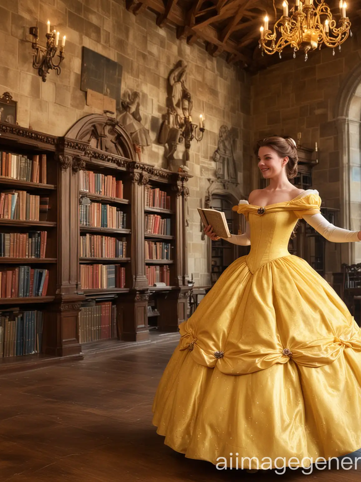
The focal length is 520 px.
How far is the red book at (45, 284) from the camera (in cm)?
580.1
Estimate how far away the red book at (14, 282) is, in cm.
545.3
